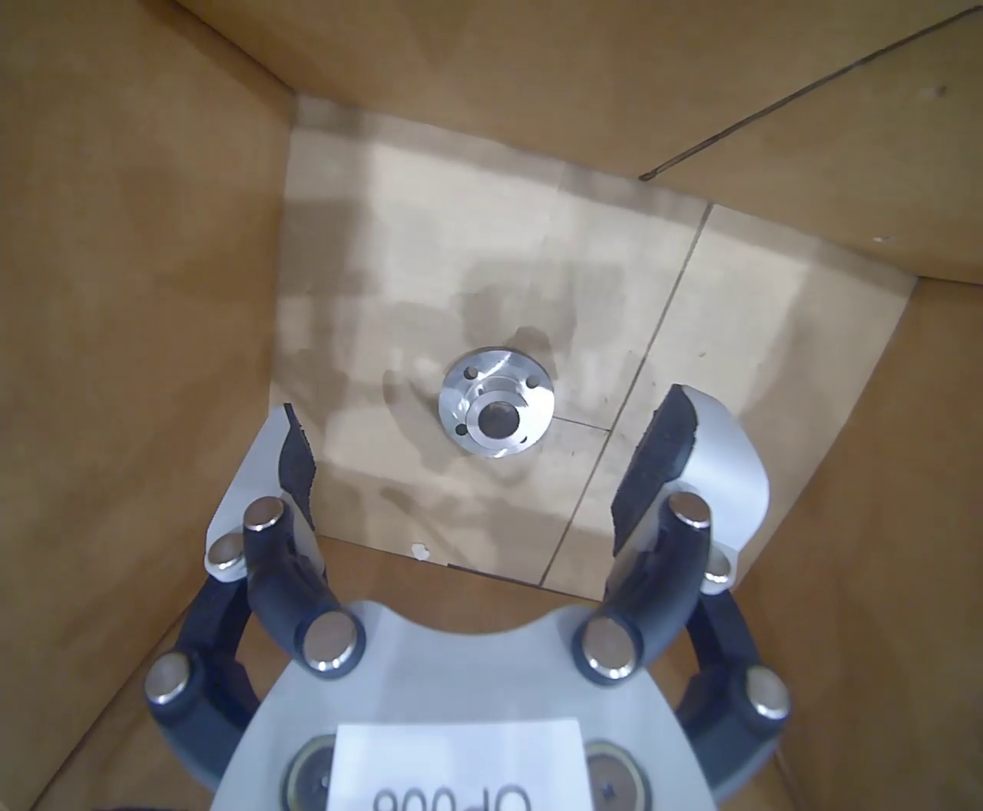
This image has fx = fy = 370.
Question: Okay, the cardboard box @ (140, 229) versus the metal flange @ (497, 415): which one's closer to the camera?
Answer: cardboard box

